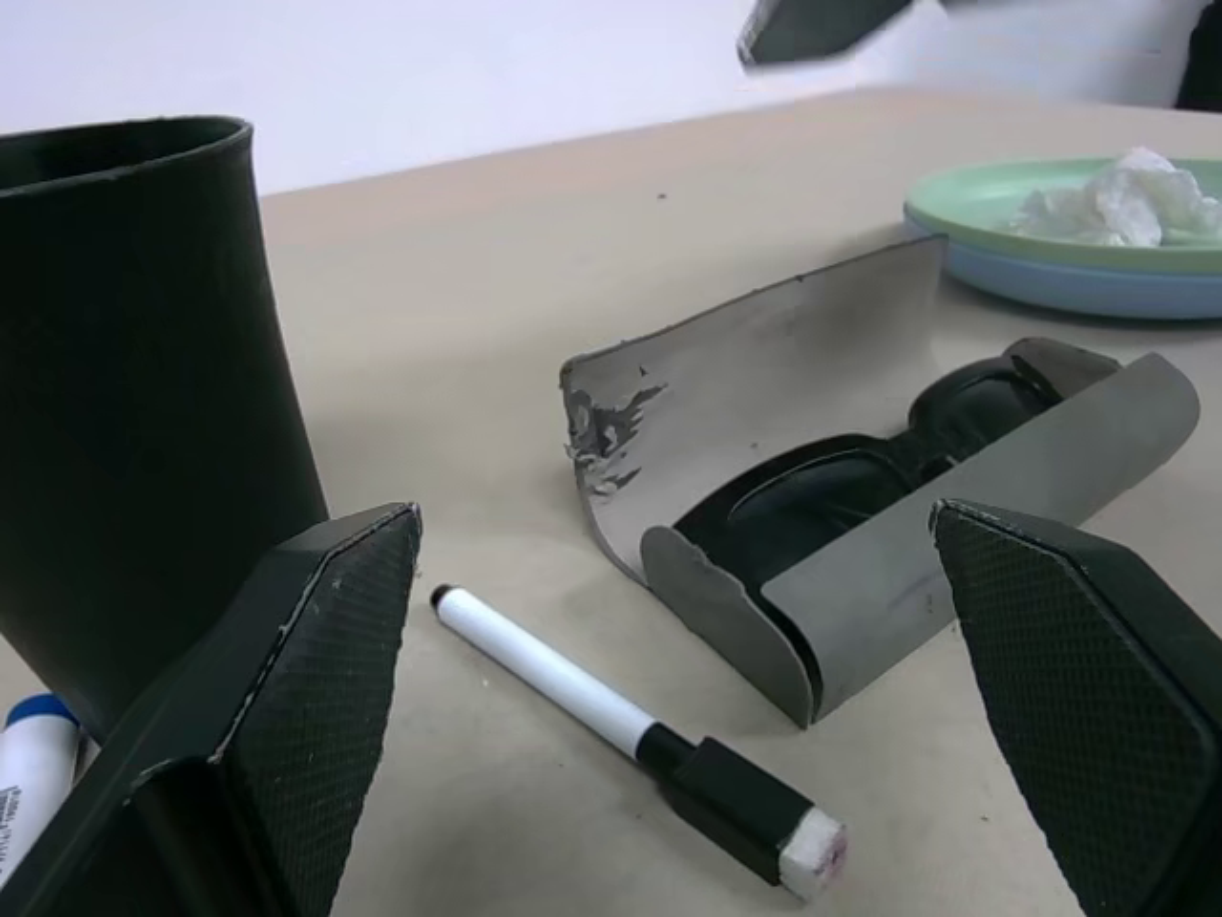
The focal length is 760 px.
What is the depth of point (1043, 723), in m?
0.076
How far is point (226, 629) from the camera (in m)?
0.066
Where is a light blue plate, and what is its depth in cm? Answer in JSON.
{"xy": [1093, 291], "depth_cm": 28.7}
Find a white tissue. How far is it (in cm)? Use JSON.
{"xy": [1138, 201], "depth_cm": 35.0}
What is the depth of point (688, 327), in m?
0.220
